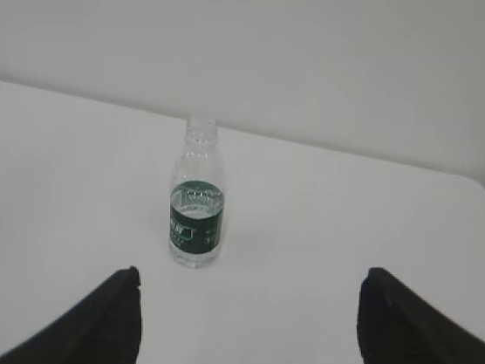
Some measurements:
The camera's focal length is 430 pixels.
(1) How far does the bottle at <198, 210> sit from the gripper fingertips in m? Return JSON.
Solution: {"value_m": 0.319}
